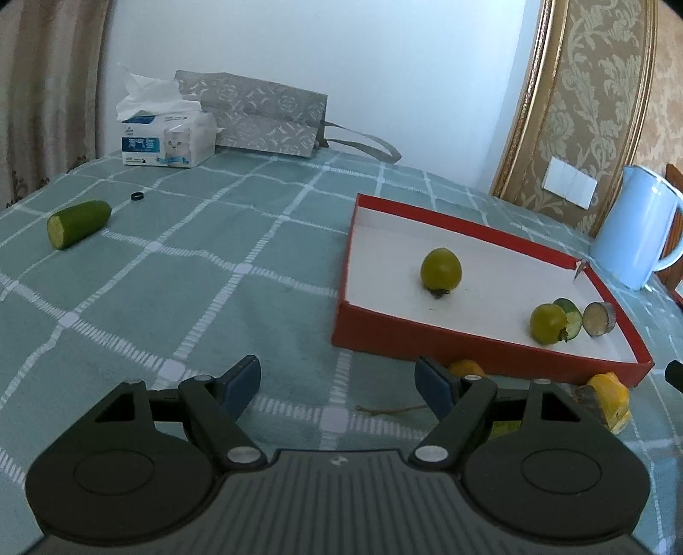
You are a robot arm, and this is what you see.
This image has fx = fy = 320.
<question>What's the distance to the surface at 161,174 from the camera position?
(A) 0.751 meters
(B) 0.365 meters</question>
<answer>(B)</answer>
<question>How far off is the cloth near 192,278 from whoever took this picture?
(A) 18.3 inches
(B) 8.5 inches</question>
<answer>(B)</answer>
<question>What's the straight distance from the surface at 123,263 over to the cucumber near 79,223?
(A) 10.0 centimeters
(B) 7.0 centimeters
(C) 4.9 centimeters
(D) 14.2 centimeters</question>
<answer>(B)</answer>
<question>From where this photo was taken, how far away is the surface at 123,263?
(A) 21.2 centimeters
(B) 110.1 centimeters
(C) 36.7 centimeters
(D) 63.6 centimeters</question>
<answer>(A)</answer>
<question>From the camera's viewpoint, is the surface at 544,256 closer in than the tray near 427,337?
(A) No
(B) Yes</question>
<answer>(A)</answer>
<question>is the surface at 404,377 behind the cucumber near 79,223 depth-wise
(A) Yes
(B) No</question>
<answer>(B)</answer>
